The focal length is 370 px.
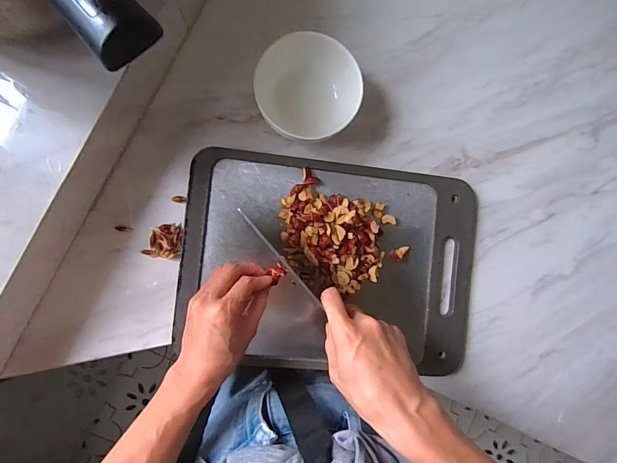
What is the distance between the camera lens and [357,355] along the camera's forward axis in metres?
0.312

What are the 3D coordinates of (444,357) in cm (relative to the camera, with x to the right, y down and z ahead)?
(17.1, 15.8, 46.0)

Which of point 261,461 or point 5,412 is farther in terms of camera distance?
point 5,412

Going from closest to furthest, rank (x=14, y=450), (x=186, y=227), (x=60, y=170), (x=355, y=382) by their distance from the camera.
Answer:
(x=355, y=382) < (x=60, y=170) < (x=186, y=227) < (x=14, y=450)

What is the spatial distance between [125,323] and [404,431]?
0.320 meters

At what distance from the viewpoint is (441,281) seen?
47.2 centimetres

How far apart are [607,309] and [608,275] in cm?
4.8

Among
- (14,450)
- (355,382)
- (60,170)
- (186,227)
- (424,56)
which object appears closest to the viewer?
(355,382)

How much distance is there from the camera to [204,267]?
1.397 feet

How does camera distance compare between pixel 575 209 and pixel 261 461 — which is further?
pixel 575 209

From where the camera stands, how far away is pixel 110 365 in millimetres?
1080

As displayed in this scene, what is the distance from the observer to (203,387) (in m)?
0.353

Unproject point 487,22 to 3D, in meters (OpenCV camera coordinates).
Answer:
(0.240, -0.282, 0.492)

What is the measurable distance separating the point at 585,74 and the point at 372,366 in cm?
51.9

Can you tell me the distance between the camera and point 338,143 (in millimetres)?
459

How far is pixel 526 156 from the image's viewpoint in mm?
495

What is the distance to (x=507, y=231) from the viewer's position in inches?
19.17

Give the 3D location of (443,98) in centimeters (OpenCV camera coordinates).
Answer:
(17.7, -17.5, 48.1)

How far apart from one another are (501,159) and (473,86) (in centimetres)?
10.5

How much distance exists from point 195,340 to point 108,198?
0.200m

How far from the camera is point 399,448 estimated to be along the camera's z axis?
11.51 inches

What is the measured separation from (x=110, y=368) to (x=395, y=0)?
1.150 metres

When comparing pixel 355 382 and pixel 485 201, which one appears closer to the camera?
pixel 355 382
